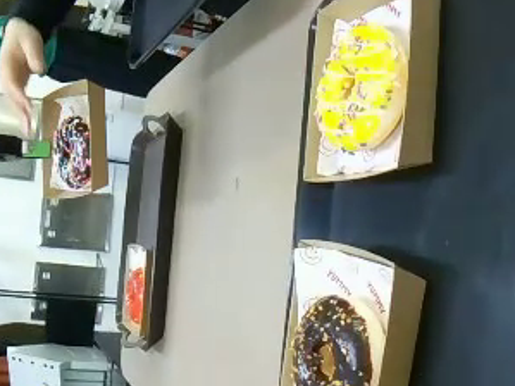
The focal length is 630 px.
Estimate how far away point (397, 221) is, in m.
0.421
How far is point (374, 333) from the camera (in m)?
0.389
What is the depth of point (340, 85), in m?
0.445
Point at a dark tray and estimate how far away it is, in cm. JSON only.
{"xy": [148, 230], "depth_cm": 104.8}
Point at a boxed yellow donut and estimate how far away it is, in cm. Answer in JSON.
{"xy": [374, 57], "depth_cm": 40.7}
